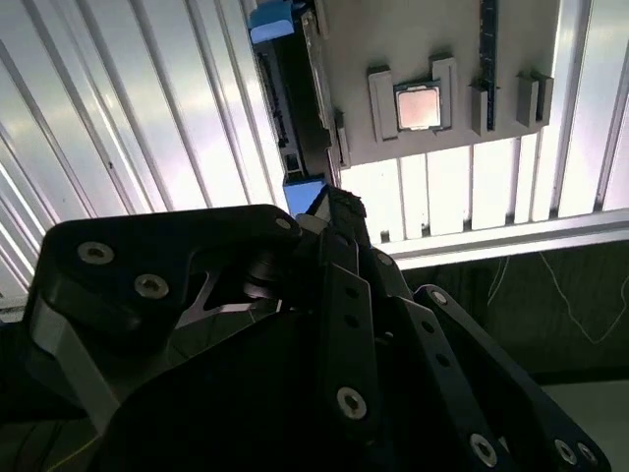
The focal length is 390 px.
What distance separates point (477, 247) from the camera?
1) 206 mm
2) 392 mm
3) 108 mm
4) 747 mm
2
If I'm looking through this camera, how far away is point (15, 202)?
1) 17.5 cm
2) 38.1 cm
2
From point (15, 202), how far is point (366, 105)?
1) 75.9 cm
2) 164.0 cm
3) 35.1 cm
3
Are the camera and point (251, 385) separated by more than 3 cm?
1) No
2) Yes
2
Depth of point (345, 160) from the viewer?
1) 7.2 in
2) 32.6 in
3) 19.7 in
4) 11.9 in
4
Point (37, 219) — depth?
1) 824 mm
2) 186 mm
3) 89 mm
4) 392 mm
4
